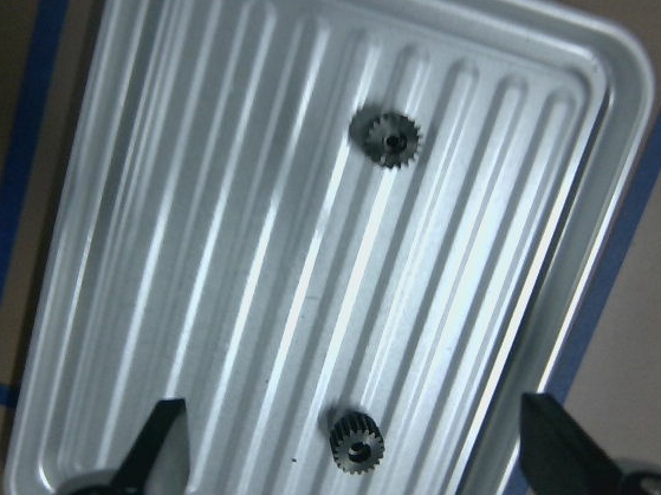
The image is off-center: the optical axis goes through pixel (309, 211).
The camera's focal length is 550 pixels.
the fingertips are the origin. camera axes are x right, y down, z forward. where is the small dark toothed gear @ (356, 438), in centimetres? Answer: 0.7, 3.5, 6.5
